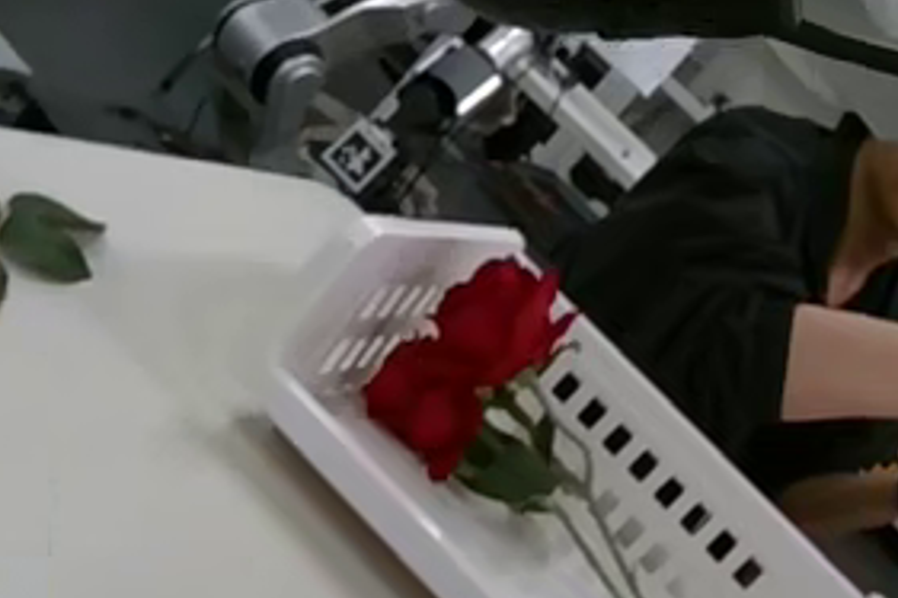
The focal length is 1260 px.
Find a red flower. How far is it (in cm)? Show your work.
Position in the image: (506, 321)
Endpoints: (451, 359), (558, 284)
Size in the image = √((558 − 451)² + (359 − 284)²) = 131 px
Real size ≈ 7.6 cm
Depth = focal length × real size / size in the image = 1260 × 7.6 / 131 = 73.1 cm
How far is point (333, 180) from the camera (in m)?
2.21
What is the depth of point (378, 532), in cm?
62.1
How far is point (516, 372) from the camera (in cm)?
71.1
